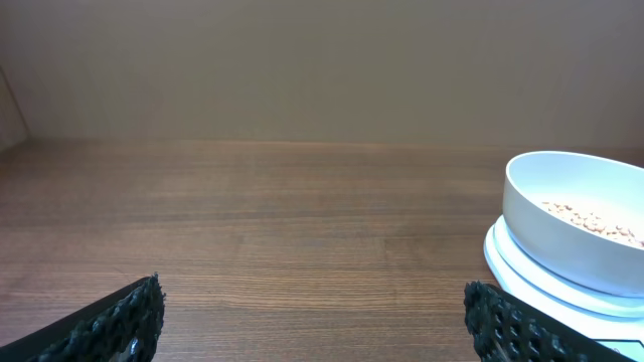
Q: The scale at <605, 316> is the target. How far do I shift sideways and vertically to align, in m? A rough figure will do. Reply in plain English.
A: Relative to where the gripper currently aims, the scale lies 0.23 m right and 0.14 m down.
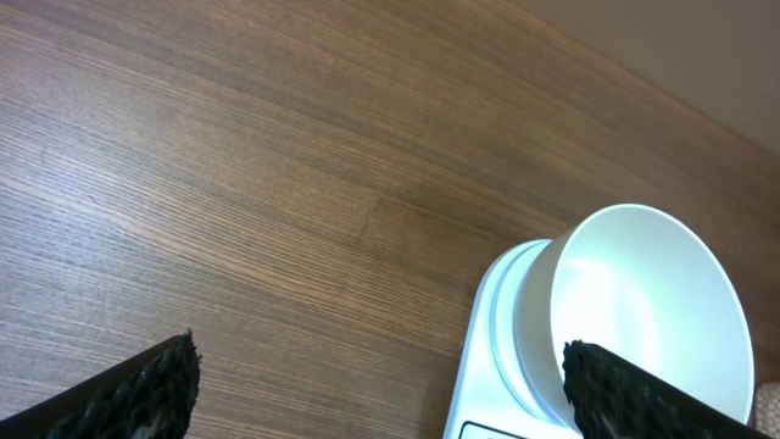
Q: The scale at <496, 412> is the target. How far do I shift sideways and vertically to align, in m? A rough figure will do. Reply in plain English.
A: Relative to where the gripper currently aims, the scale at <496, 412> lies 0.08 m right and 0.18 m down.
